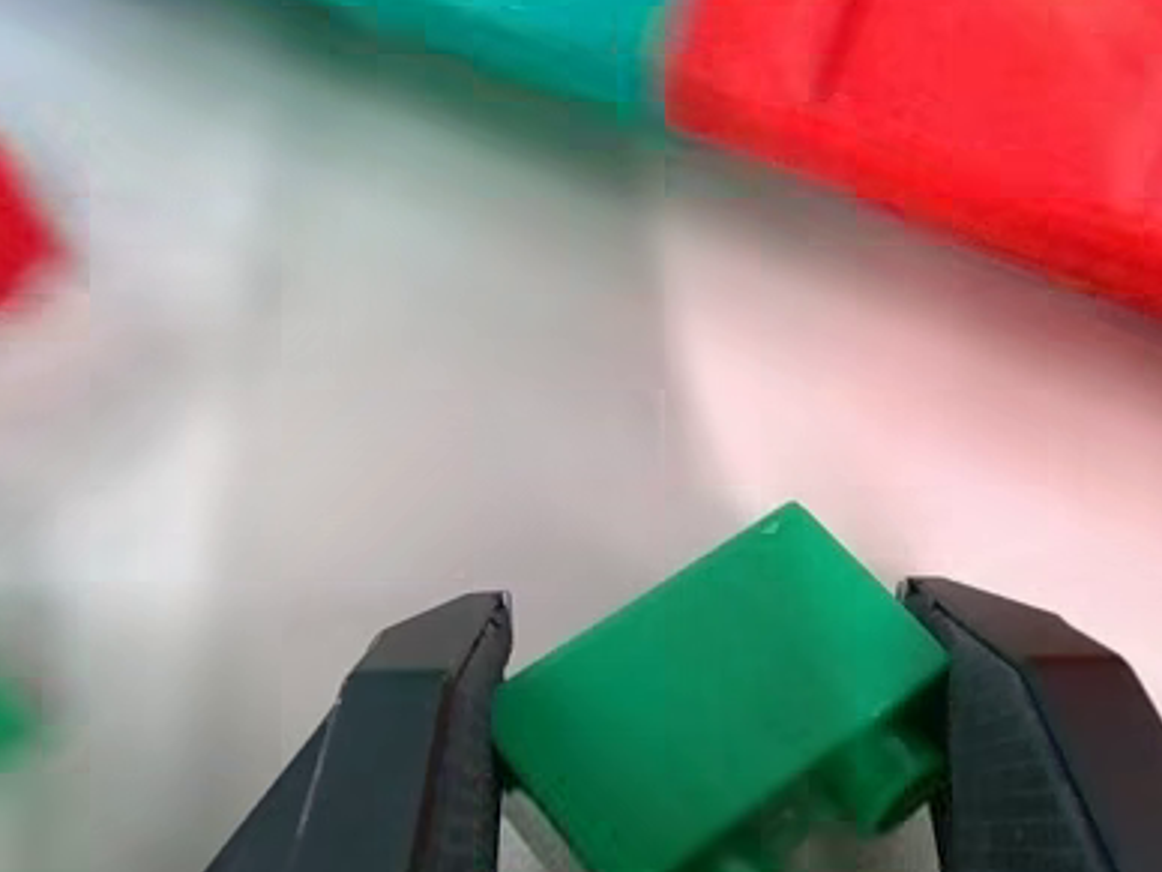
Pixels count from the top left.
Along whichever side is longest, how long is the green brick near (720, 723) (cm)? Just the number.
3.0
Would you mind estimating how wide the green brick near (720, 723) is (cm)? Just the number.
2.1
